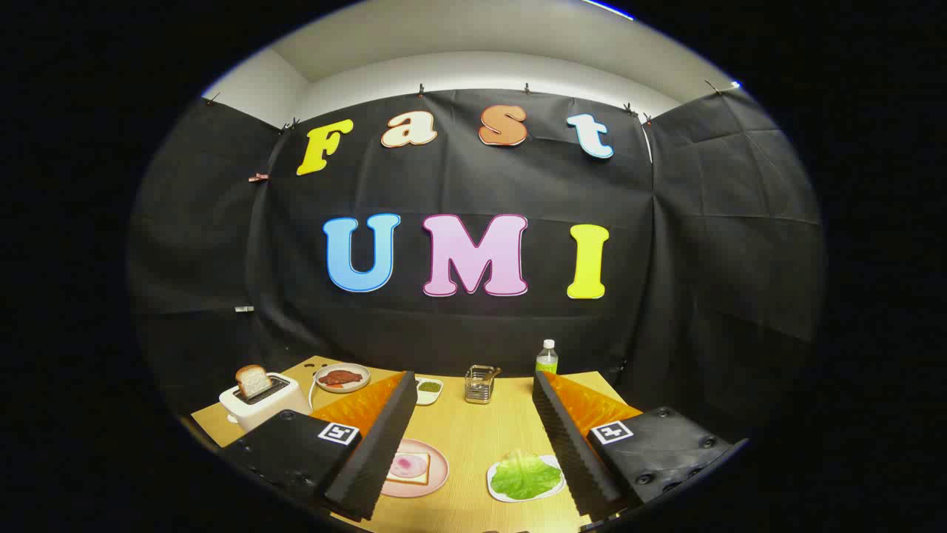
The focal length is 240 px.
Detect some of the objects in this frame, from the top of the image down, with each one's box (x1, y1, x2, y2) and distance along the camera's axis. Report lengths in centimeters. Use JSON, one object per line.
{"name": "colorful foam letter", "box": [479, 105, 528, 146], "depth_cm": 81.9}
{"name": "colorful foam letter", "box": [381, 110, 437, 148], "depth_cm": 82.3}
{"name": "colorful foam letter", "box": [566, 114, 613, 158], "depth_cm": 81.5}
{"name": "colorful foam letter", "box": [297, 119, 354, 175], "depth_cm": 83.0}
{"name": "colorful foam letter", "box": [323, 213, 400, 292], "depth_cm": 84.7}
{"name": "colorful foam letter", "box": [422, 215, 528, 297], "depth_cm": 83.5}
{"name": "colorful foam letter", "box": [567, 224, 609, 299], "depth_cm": 83.3}
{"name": "plastic bottle", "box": [536, 339, 559, 374], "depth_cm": 61.1}
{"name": "metal wire basket", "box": [465, 365, 498, 404], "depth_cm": 63.1}
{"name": "brown meat steak", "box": [319, 370, 363, 386], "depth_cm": 67.2}

